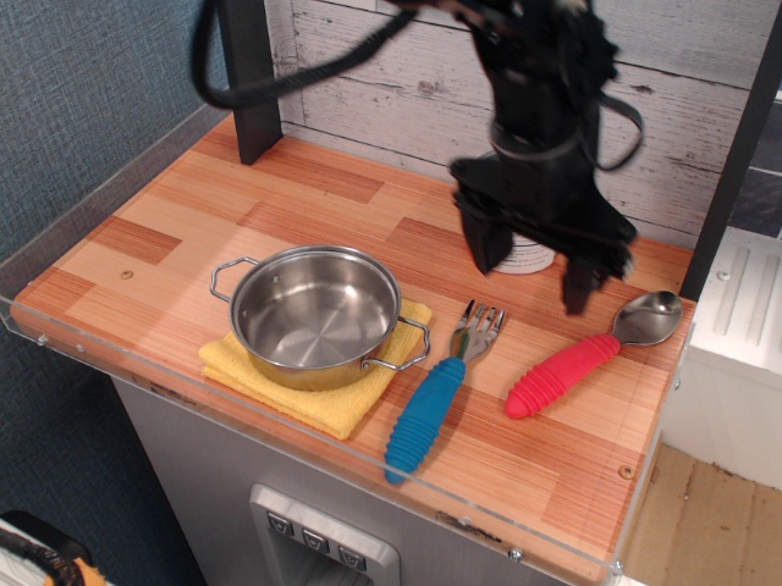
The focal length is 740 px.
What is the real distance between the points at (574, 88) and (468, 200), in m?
0.106
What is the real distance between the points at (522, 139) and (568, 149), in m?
0.020
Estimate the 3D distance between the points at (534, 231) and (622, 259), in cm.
4.7
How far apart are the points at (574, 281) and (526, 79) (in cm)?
11.2
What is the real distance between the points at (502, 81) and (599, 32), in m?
0.042
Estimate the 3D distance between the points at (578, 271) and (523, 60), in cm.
10.9
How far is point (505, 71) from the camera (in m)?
0.303
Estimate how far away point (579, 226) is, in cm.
34.7
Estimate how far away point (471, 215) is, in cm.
38.8
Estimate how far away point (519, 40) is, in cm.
31.3
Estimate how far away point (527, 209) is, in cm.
35.8
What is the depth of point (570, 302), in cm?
38.6
